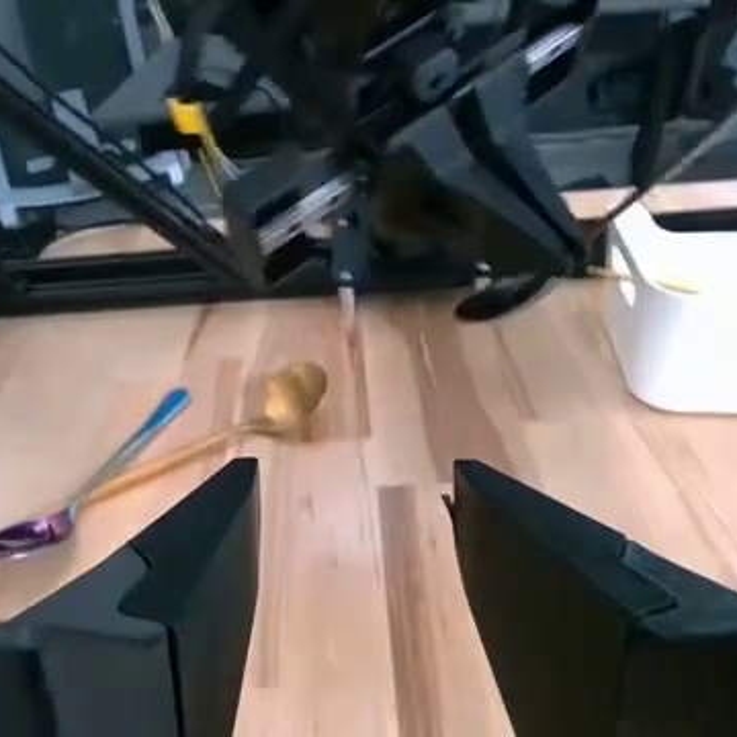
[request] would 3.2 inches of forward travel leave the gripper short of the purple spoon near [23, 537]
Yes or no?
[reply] Yes.
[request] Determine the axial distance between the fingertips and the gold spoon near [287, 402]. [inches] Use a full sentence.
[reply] Measured along the approach axis, the fingertips are short of the gold spoon near [287, 402] by 11.2 inches.
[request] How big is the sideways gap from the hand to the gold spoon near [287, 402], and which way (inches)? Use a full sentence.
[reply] With respect to the gripper tips, the lateral displacement of the gold spoon near [287, 402] is 0.8 inches left.
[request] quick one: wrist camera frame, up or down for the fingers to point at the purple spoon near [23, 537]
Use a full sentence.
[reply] For the fingers to point right at the purple spoon near [23, 537], the wrist-cam view says move down.
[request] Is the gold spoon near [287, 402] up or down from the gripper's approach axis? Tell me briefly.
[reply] The gripper should go down.
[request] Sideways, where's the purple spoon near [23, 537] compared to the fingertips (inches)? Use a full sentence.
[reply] Centering the tool tip on the purple spoon near [23, 537] calls for a sideways translation of 6.1 inches left.
